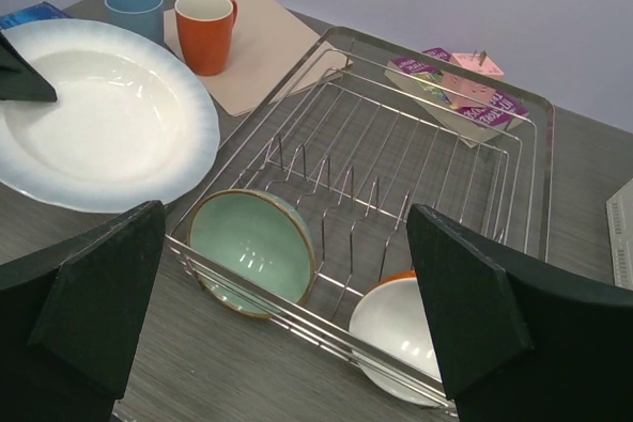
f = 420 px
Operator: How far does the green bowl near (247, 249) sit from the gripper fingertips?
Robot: 0.244 m.
